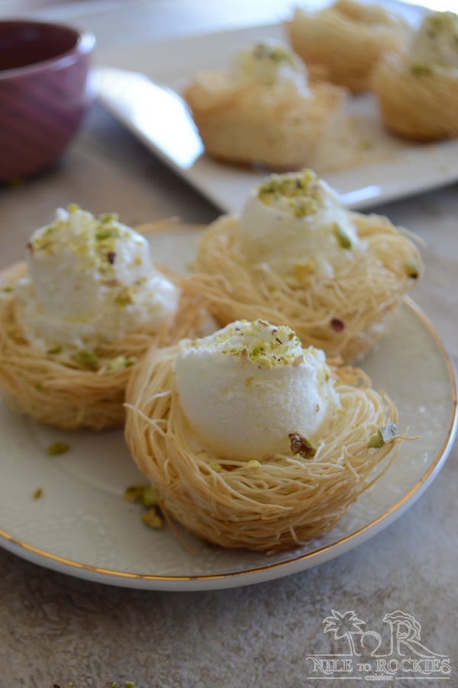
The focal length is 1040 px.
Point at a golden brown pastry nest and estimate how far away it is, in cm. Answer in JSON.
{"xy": [262, 121], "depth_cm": 46.8}
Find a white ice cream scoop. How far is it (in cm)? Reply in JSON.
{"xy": [90, 284], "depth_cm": 33.4}
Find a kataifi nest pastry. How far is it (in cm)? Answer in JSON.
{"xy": [256, 435], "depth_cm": 29.0}
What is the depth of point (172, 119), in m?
0.527
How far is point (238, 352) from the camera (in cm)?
28.9
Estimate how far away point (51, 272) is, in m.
0.335
